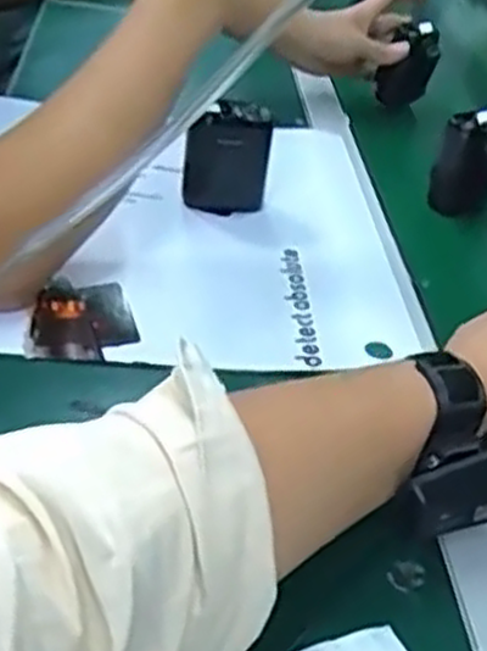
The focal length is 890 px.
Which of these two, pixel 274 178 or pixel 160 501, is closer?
pixel 160 501

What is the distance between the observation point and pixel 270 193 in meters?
0.763

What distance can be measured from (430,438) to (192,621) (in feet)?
0.543

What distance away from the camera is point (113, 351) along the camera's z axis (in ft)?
1.844

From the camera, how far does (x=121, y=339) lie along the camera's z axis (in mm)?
577

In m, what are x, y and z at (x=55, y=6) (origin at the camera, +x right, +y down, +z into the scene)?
(-0.239, -0.409, 1.185)

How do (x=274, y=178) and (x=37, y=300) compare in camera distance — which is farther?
(x=274, y=178)

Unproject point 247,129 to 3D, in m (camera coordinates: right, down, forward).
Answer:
(0.004, -0.154, 0.708)

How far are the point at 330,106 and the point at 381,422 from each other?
0.686 meters

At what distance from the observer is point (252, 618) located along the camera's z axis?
329 millimetres

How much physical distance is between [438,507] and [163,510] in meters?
0.167

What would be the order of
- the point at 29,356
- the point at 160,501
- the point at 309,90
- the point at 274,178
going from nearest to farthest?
the point at 160,501
the point at 29,356
the point at 274,178
the point at 309,90

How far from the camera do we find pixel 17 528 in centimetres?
27.5

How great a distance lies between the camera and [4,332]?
0.567m

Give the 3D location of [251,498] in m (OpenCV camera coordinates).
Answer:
(0.003, 0.062, 0.319)

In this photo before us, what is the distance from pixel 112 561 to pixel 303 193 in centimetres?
53.7

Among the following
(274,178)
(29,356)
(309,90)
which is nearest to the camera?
(29,356)

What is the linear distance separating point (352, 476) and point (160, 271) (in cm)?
32.0

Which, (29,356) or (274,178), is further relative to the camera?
(274,178)

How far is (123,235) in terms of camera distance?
2.291 feet

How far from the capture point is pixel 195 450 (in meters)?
0.307

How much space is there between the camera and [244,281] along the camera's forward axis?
65.9cm
